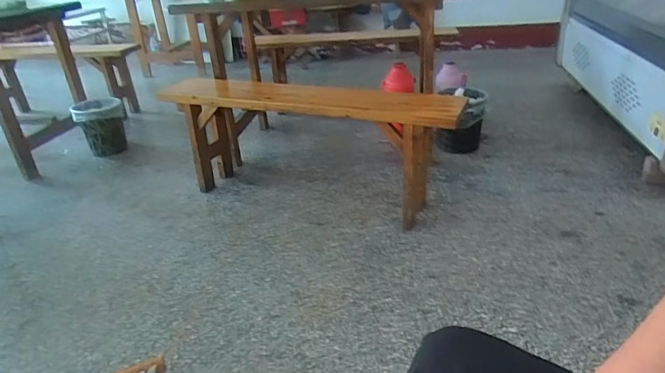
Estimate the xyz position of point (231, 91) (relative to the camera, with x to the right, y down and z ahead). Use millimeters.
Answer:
(-393, -367, 1776)

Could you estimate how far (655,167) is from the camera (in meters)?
1.865

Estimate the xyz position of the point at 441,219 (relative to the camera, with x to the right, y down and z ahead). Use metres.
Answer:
(0.403, 0.123, 1.694)

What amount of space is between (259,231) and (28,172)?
1.350 metres

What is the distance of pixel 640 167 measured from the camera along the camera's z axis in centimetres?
192.8

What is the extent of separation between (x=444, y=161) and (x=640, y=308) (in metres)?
1.015

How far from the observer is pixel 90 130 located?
2.413 m

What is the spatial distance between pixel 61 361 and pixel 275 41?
201.5 cm

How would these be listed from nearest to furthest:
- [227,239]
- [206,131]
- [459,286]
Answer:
[459,286] < [227,239] < [206,131]

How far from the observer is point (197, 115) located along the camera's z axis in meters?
1.872

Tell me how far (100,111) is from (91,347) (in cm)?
151.1

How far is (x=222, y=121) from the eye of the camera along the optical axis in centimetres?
195.0

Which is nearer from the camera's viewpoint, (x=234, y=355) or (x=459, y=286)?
(x=234, y=355)

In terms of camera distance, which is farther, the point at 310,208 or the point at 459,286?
the point at 310,208

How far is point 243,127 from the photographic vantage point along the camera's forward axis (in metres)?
2.391

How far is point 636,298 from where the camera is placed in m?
1.275

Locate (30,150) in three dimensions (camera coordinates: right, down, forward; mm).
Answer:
(-1515, -183, 2302)

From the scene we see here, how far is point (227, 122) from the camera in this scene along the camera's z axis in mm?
1993

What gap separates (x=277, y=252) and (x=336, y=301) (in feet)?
1.084

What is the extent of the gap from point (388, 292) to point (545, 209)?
73.4 centimetres

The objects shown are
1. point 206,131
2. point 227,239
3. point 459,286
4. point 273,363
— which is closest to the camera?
point 273,363

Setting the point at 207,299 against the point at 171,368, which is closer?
the point at 171,368

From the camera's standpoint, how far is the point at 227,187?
79.77 inches
